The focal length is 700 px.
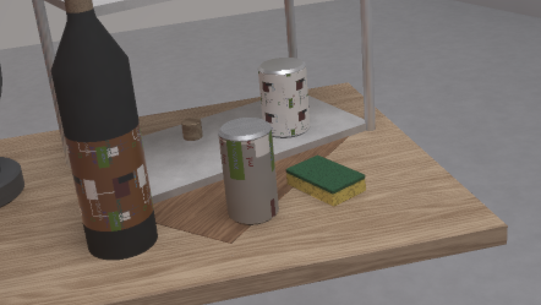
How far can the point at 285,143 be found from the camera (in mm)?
1071

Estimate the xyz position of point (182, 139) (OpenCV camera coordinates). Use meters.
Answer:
(-0.141, -0.022, 1.121)

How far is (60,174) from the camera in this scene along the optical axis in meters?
1.067

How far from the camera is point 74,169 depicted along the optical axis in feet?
2.631

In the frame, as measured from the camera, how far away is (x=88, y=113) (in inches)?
29.77

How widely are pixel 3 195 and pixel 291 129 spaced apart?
436 mm

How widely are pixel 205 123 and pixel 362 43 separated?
0.297 meters

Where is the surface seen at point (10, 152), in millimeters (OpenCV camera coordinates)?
(-440, 0, 1163)

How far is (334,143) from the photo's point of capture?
42.71 inches

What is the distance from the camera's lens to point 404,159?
1.019 m

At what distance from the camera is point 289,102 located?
1.062 meters

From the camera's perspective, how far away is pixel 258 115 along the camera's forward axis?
1185 millimetres

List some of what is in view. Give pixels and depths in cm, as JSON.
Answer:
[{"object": "bottle", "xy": [103, 135], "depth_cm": 76.9}, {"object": "cylinder", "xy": [191, 129], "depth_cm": 110.2}]
